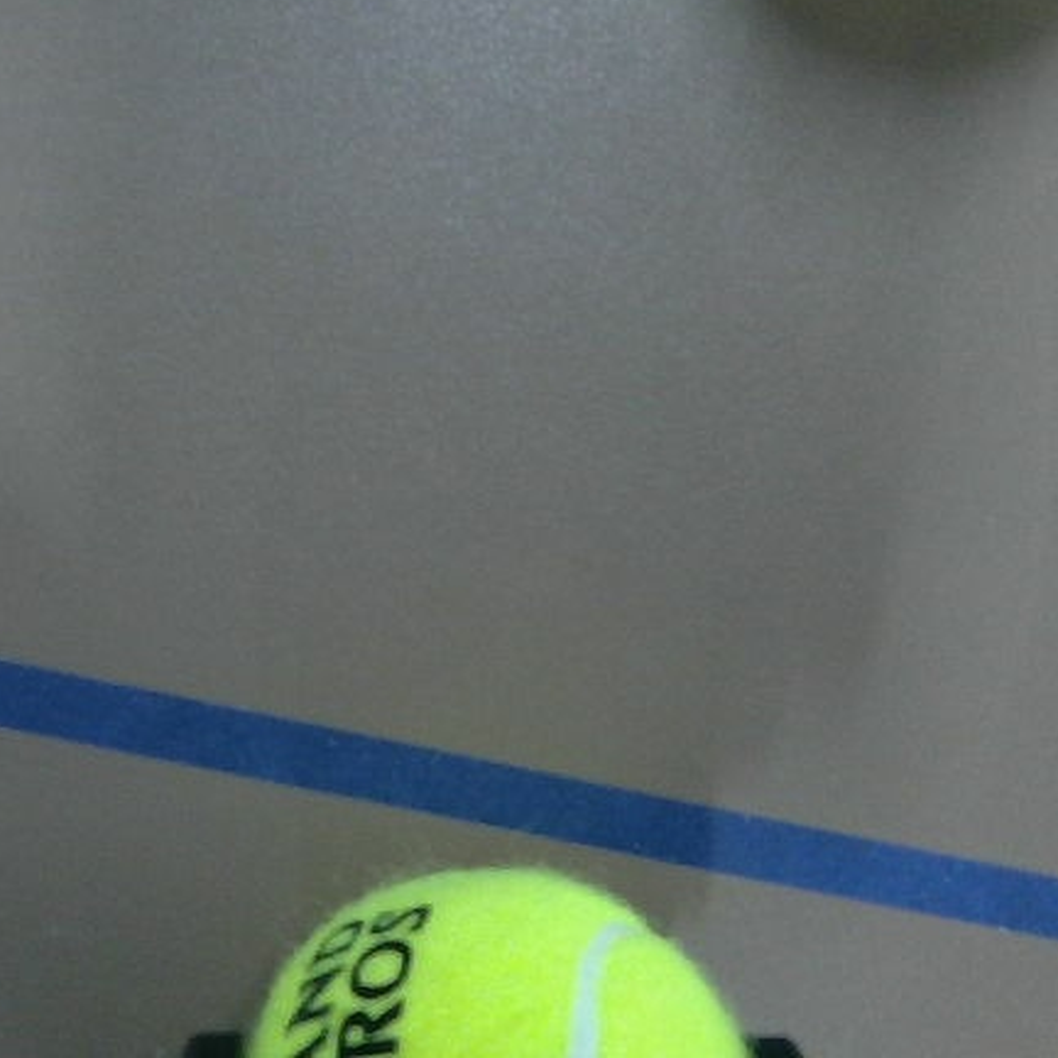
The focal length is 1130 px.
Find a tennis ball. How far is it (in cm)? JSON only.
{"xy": [454, 961], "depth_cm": 12.9}
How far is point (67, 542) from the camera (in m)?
0.166
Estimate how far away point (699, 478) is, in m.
0.173
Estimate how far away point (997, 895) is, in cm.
18.1
